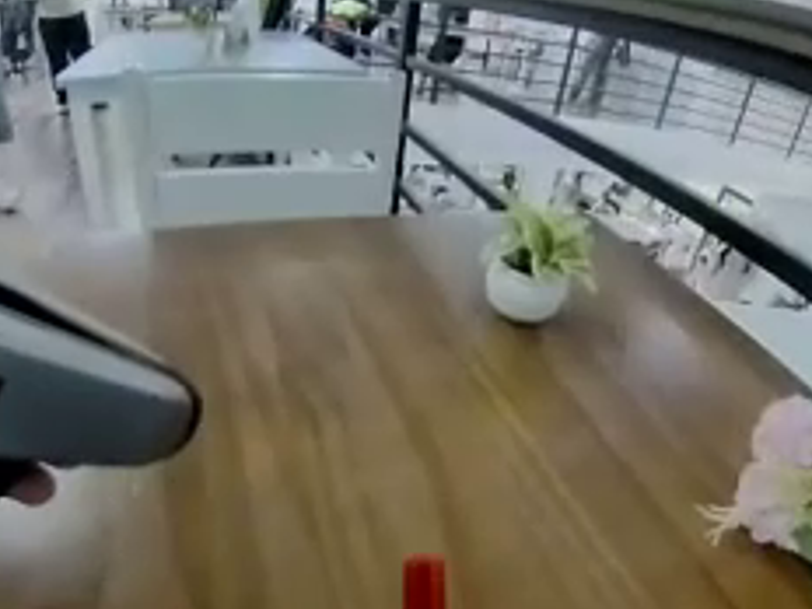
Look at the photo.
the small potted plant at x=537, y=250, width I'd estimate 7.1 centimeters.
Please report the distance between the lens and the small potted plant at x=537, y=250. 36.3 centimeters, roughly.
